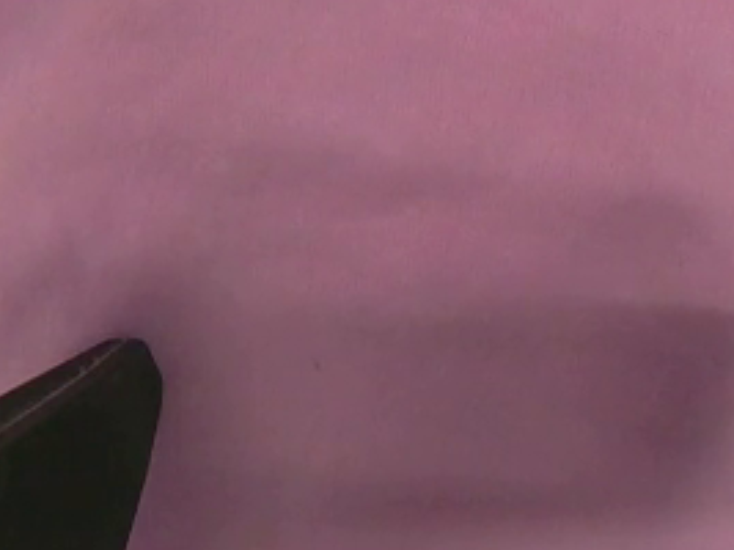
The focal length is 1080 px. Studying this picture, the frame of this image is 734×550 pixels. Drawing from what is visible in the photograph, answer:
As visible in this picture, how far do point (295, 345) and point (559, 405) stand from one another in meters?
0.04

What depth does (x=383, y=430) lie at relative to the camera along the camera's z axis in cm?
16.1

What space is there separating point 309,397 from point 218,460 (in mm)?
16

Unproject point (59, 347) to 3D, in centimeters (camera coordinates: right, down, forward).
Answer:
(-4.3, 1.0, 15.9)

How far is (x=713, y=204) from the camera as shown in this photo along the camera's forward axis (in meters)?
0.15

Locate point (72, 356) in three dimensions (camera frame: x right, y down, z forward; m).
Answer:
(-0.037, 0.010, 0.145)

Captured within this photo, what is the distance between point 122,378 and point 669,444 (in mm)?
80

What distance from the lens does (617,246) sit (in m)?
0.15

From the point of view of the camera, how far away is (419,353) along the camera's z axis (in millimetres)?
158

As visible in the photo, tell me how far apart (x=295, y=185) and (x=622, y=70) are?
0.160ft

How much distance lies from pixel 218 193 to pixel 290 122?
1.4cm

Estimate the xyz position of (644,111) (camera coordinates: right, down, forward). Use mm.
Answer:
(39, -23, 148)

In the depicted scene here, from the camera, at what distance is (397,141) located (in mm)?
150

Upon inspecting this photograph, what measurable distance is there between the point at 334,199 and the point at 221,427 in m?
0.04

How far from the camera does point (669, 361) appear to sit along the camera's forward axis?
6.23 inches

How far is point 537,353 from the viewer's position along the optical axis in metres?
0.16

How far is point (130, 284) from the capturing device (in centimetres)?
15.6

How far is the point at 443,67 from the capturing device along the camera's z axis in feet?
0.48

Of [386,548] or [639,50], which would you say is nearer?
[639,50]
